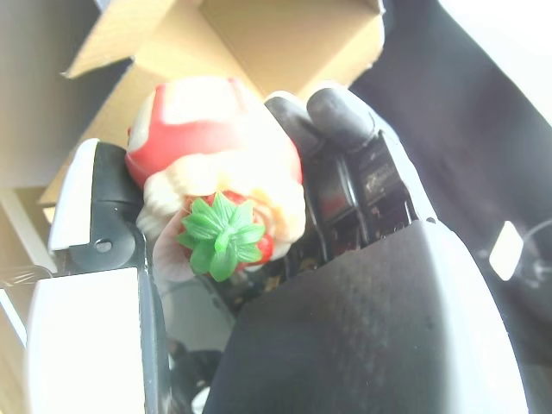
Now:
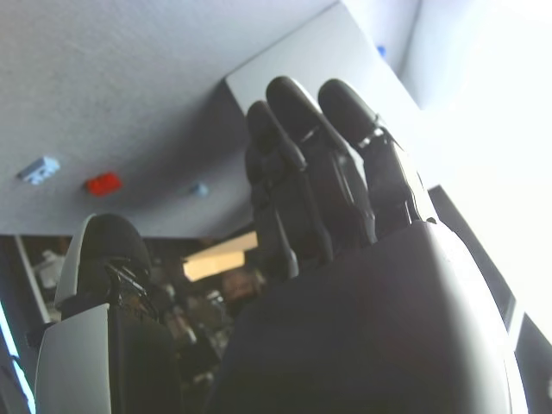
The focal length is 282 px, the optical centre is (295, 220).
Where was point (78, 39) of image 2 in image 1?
out of view
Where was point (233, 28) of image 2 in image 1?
out of view
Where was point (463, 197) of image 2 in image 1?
[512, 46]
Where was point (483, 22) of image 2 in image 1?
out of view
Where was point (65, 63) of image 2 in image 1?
out of view
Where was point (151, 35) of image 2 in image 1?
out of view
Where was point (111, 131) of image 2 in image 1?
out of view
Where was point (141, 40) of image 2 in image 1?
out of view
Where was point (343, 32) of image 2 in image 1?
out of view
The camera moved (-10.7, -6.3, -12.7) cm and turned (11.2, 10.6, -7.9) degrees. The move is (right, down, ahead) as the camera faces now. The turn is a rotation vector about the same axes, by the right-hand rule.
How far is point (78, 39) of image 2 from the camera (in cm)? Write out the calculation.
Match in image 1: out of view, so can't triangulate
Estimated depth ≈ 19.4 cm
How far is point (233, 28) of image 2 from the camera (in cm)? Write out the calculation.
Match in image 1: out of view, so can't triangulate
Estimated depth ≈ 25.0 cm
